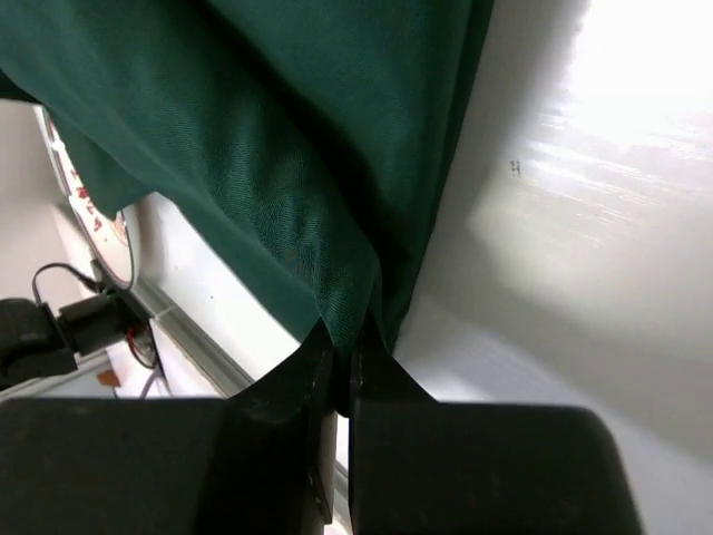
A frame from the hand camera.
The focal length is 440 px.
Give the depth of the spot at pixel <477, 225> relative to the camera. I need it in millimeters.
132
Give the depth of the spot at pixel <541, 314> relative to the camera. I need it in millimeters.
125
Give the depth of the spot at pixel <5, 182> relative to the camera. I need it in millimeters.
635
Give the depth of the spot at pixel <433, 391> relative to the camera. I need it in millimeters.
172
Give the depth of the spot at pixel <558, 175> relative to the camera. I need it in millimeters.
109
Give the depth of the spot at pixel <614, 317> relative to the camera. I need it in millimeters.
111
